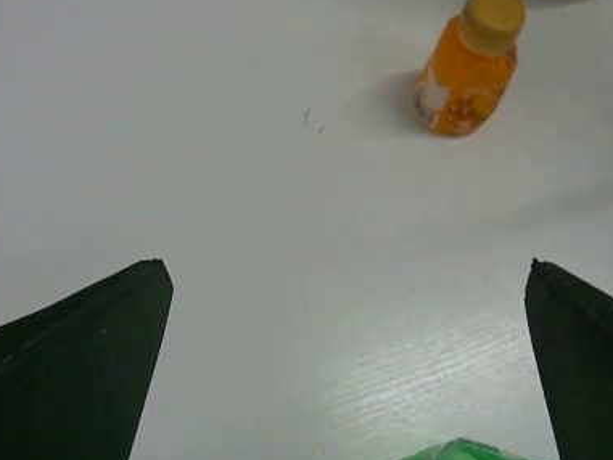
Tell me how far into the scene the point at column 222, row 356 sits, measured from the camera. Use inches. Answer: 16.0 inches.
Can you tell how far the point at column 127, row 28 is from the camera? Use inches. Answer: 19.4 inches.
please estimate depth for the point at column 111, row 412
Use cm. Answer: 12.4 centimeters.
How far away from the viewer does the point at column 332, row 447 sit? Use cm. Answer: 39.1 centimeters.
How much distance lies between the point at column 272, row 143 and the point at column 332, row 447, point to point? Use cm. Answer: 21.4 centimeters.
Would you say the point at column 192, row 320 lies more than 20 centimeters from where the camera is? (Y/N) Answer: Y.
